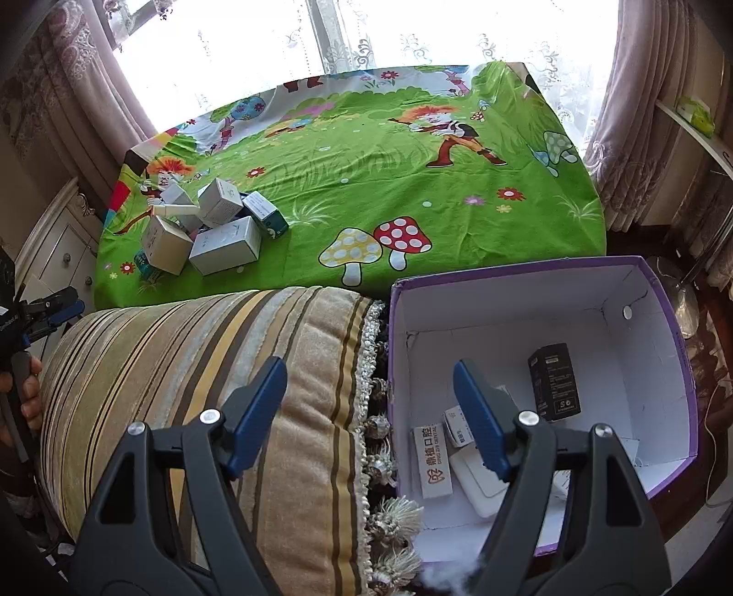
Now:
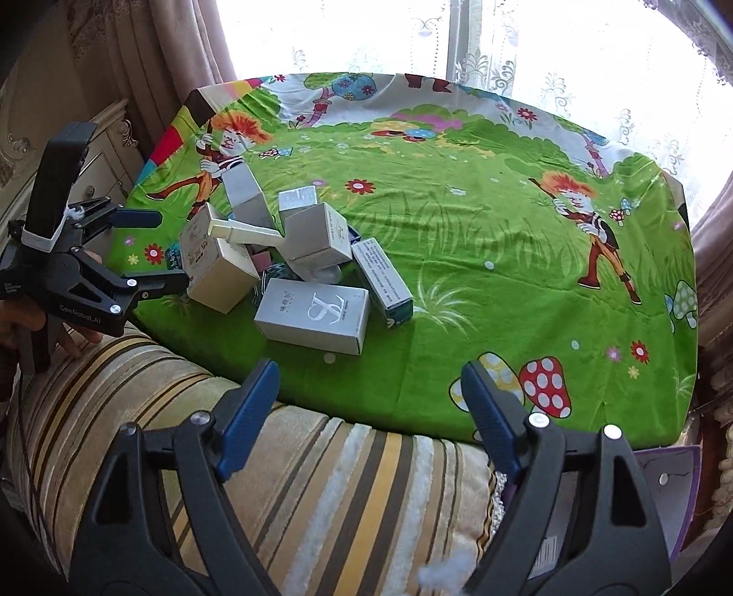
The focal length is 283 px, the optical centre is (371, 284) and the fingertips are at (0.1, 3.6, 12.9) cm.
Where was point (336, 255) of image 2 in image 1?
[229, 204]
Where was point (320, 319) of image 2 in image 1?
[224, 240]
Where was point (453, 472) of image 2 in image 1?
[310, 292]
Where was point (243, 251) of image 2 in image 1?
[179, 227]
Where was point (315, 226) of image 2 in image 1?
[213, 192]
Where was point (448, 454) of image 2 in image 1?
[311, 287]
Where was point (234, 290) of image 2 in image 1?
[179, 255]
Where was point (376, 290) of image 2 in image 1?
[257, 215]
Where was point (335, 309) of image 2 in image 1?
[232, 232]
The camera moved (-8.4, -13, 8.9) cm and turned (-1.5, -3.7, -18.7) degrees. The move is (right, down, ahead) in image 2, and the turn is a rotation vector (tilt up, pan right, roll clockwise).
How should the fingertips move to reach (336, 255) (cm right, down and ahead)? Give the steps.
In image 1: (229, 204)
Lens distortion: too large to triangulate
Depth by eye ≈ 22.1 cm
Right of the camera = (x - centre x) × depth / focal length = (336 - 371) × 22.1 / 283 = -2.7 cm
Down from the camera = (y - centre y) × depth / focal length = (255 - 284) × 22.1 / 283 = -2.3 cm
From the fingertips = (right, down, depth) - fingertips = (-2.7, -2.3, 22.1) - (0.1, 3.6, 12.9) = (-2.8, -5.9, 9.2) cm
Between the fingers? no
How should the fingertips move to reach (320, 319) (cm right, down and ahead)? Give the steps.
In image 1: (224, 240)
Lens distortion: too large to triangulate
Depth by eye ≈ 20.2 cm
Right of the camera = (x - centre x) × depth / focal length = (320 - 371) × 20.2 / 283 = -3.6 cm
Down from the camera = (y - centre y) × depth / focal length = (319 - 284) × 20.2 / 283 = 2.5 cm
From the fingertips = (right, down, depth) - fingertips = (-3.6, 2.5, 20.2) - (0.1, 3.6, 12.9) = (-3.7, -1.1, 7.3) cm
Between the fingers? no
